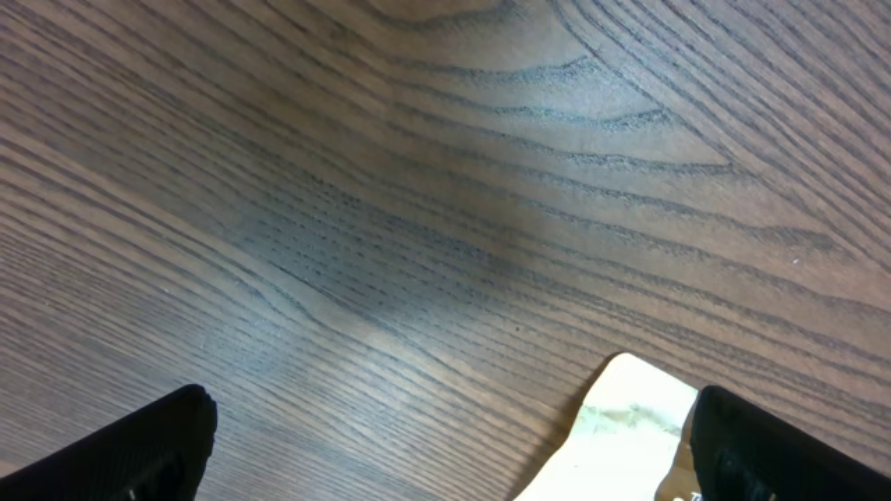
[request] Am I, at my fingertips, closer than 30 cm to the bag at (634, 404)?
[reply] yes
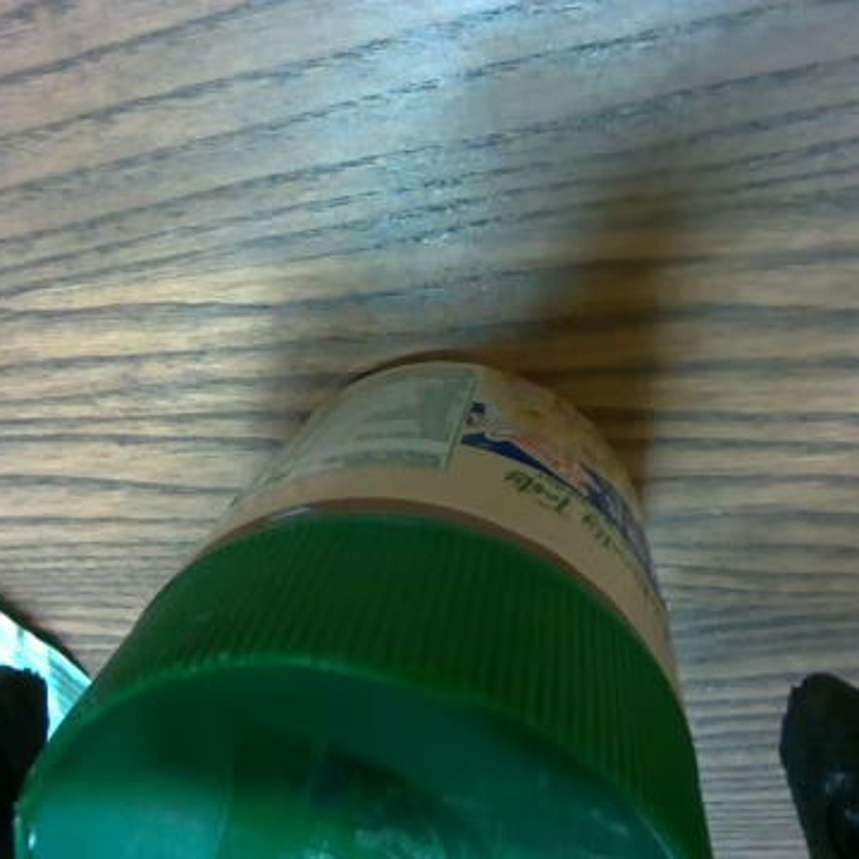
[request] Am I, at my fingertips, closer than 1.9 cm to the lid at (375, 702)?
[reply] no
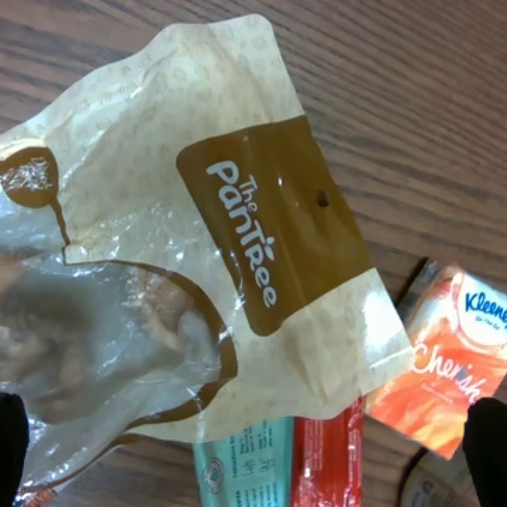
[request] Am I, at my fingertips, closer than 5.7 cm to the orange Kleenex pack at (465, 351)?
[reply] no
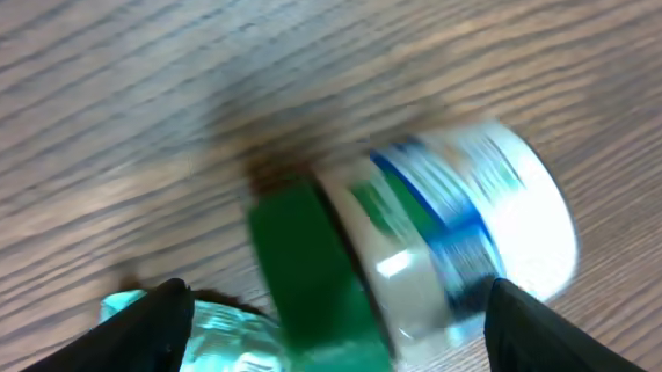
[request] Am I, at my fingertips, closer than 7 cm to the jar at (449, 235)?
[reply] yes
